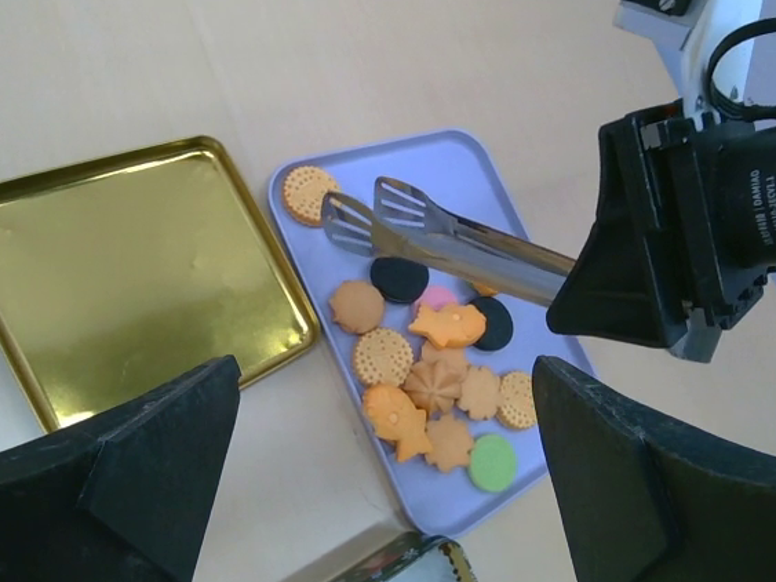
Q1. Please indicate whether the lilac tray near (447, 162) is to the left or right of the robot's gripper in the image.
A1. right

Q2. Reply with right or left: which side of the gold tray near (121, 271) is the lilac tray near (447, 162) on in the image?
A2. right

